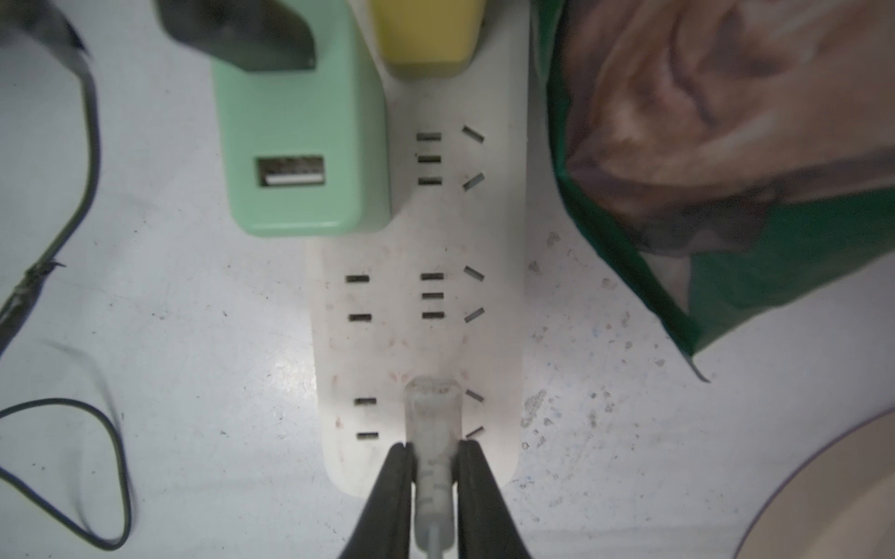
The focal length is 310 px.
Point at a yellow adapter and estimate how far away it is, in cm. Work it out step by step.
Location: (426, 34)
Endpoints: (375, 39), (478, 39)
Span in pixels = 478 - 375 = 103 px
Actual span ~ 2.7 cm
Distance = focal length * actual span / span in pixels = 310 * 2.7 / 103 = 8.1 cm
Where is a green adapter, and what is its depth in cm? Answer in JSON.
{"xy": [299, 144], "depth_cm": 5.6}
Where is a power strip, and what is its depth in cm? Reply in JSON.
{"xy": [388, 348], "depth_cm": 11.0}
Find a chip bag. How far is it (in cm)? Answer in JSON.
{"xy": [726, 144], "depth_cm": 5.7}
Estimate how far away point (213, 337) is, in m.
0.138
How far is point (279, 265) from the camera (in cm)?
13.3
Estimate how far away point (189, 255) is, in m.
0.132
